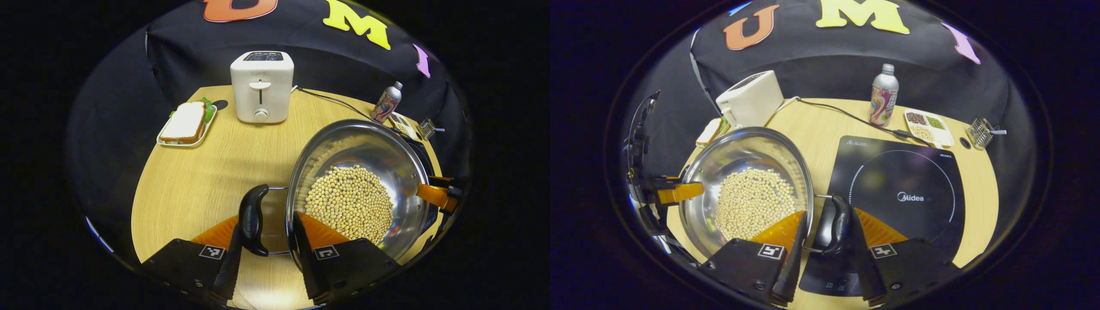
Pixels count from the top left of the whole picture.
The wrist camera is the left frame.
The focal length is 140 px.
Euclidean distance the point at (195, 244) to the black handle at pixel (253, 219): 57 mm
the sandwich at pixel (186, 122) observed depth: 240 mm
est. distance the white toaster at pixel (262, 88) to the steel pot at pixel (365, 150): 215 mm
depth reading for the white toaster at pixel (262, 88): 203 mm
range delta the black handle at pixel (253, 219) minus the point at (195, 244): 44 mm
more distant: the point at (296, 182) or the point at (264, 261): The point at (264, 261)
